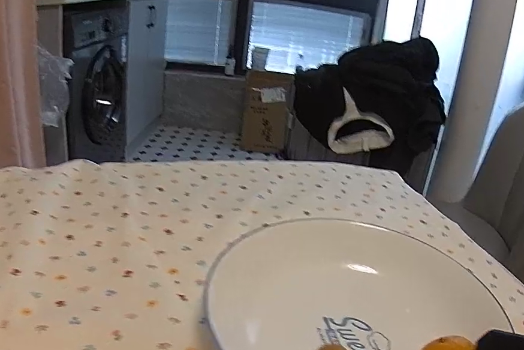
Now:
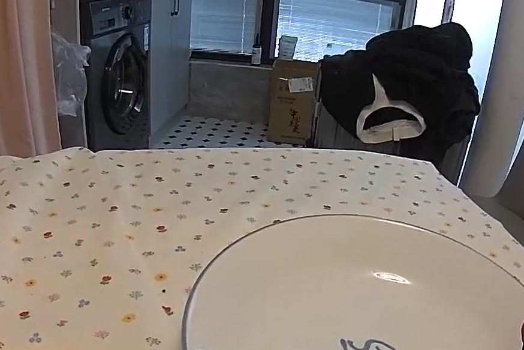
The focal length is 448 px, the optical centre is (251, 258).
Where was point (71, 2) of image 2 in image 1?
[54, 15]
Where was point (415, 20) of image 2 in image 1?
[385, 32]
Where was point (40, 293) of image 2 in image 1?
[71, 285]
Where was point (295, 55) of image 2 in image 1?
[267, 66]
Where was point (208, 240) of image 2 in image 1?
[209, 241]
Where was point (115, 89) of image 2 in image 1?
[94, 100]
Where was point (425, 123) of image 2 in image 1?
[393, 134]
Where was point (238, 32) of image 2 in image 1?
[212, 43]
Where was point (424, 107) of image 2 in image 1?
[393, 119]
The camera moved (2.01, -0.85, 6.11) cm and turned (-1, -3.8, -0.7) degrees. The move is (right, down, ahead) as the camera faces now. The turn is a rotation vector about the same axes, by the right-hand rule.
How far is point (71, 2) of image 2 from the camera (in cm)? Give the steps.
In image 1: (54, 15)
Lens distortion: too large to triangulate
Depth ≈ 120.8 cm
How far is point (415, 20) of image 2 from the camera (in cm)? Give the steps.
In image 1: (385, 32)
Lens distortion: too large to triangulate
Depth ≈ 205.6 cm
